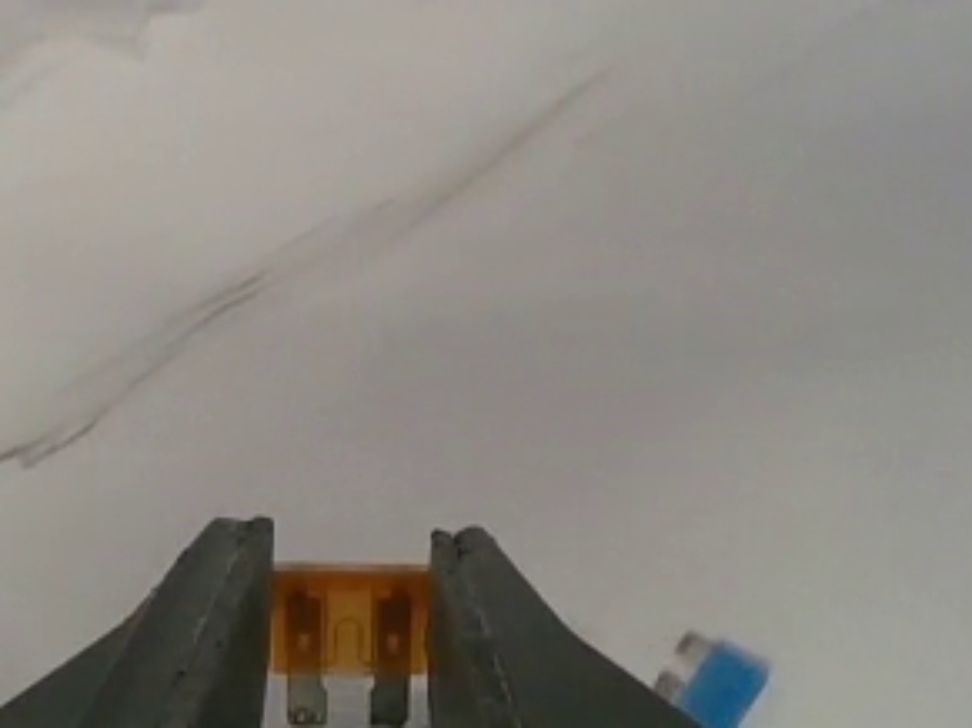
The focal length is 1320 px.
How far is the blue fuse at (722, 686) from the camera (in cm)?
26.1
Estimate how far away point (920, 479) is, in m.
0.258
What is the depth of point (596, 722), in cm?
8.8
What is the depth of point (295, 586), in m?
0.148
